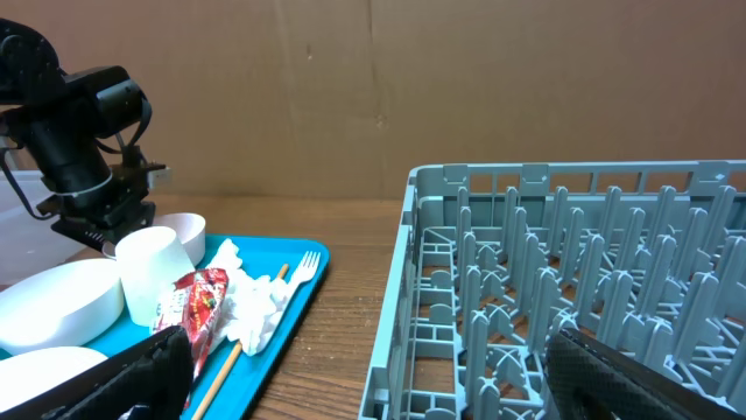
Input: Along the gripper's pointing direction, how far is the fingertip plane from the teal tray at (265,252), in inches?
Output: about 14 inches
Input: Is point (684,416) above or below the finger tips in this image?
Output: below
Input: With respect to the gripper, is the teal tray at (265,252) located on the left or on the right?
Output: left
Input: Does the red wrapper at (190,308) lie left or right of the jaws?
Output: left
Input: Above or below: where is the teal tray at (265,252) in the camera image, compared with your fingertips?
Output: above
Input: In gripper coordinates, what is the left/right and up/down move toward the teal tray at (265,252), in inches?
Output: left by 6 inches, down by 8 inches
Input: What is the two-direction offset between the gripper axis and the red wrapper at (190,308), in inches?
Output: left by 7 inches, down by 6 inches
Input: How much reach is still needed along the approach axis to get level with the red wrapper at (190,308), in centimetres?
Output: about 21 centimetres
